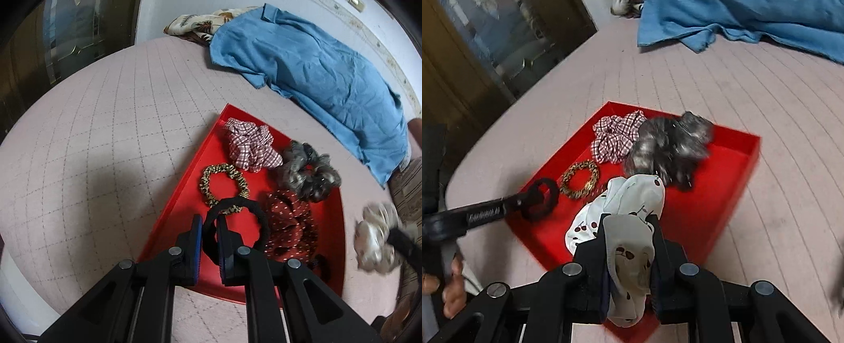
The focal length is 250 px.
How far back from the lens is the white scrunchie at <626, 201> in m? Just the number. 0.135
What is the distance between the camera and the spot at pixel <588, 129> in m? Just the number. 0.359
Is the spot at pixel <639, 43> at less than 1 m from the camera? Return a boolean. true
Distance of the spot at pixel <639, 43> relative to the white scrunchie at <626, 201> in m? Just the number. 0.481
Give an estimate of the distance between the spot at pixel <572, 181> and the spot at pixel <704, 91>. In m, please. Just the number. 0.245
